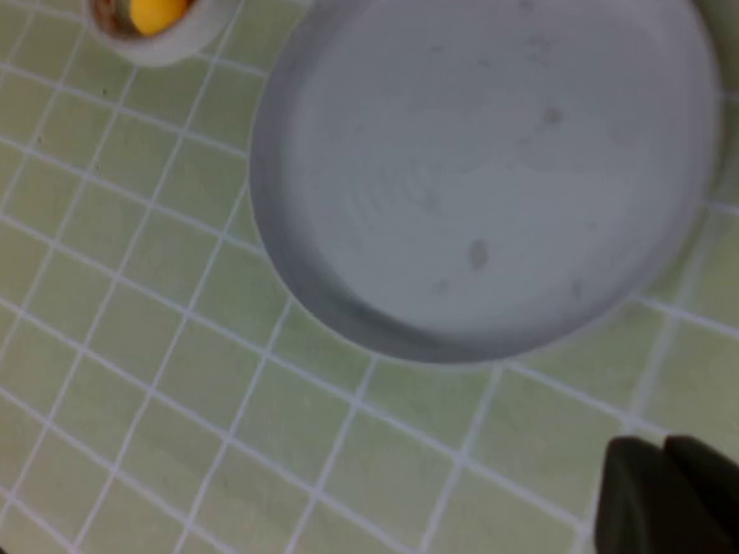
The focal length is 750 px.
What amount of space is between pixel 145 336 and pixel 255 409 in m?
0.072

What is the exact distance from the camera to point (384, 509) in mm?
293

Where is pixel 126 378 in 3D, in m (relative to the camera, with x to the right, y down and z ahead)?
(-0.116, 0.048, 0.357)

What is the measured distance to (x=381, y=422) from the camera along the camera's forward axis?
30.2 cm

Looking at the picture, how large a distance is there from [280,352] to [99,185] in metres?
0.142

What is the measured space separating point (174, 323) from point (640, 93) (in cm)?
22.3

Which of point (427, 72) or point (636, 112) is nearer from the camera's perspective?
point (636, 112)

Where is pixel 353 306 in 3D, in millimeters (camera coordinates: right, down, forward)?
(-7, 12, 318)

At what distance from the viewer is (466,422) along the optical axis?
0.946 feet

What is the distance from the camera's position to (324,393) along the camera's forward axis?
0.314m

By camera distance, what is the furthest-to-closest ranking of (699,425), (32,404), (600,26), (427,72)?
(32,404), (427,72), (600,26), (699,425)

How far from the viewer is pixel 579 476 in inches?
10.56

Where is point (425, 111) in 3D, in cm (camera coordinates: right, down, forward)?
(2.4, -7.1, 32.6)

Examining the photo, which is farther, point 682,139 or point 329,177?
point 329,177

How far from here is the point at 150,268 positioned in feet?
1.200

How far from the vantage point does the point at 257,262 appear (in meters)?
0.342

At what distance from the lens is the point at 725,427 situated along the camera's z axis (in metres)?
0.253

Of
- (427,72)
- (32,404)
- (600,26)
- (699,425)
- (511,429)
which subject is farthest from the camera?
(32,404)

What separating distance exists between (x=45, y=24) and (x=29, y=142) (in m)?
0.070

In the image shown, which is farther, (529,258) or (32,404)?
(32,404)

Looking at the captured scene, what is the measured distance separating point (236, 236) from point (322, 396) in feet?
0.290

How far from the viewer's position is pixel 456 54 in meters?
0.326

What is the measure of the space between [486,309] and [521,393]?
35mm
